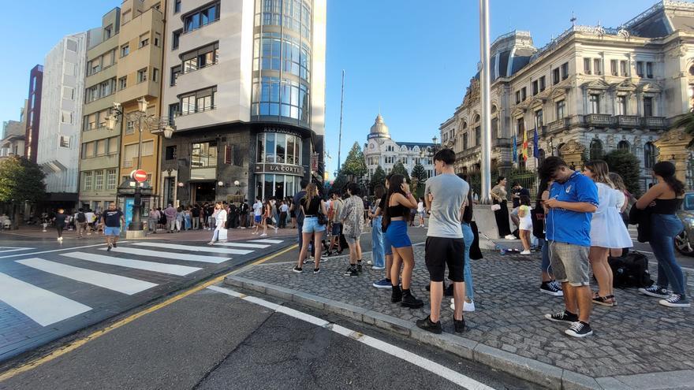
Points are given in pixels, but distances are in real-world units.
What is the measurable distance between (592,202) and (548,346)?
153cm

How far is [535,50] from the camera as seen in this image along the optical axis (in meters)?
51.6

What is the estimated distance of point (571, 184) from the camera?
11.0 feet

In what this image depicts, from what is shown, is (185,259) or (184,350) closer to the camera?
(184,350)

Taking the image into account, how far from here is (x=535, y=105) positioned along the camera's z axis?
148 feet

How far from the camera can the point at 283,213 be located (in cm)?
1855

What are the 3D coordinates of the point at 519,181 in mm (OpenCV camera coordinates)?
(7408, -576, 13328)

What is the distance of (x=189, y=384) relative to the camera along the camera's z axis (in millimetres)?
2598

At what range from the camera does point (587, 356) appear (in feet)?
9.12

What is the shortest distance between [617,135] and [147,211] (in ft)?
177

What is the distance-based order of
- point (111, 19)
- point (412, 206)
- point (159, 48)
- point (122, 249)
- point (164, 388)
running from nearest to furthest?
point (164, 388) → point (412, 206) → point (122, 249) → point (159, 48) → point (111, 19)

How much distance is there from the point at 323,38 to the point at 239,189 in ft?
62.1

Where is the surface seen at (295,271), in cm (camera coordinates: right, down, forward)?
(-106, 156, 634)

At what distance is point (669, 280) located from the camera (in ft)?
13.7

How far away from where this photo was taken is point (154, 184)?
28391 millimetres

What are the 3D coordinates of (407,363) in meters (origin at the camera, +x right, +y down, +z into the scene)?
(0.56, 1.57, 2.88)

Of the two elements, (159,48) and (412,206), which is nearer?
(412,206)

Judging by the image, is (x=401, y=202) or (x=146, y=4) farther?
(x=146, y=4)

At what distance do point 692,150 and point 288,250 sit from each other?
20929 mm

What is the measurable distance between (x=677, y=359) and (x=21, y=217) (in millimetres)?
62115

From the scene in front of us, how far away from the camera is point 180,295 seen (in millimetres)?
5180

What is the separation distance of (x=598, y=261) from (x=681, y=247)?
6389 mm

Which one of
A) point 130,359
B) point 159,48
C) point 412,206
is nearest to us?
point 130,359
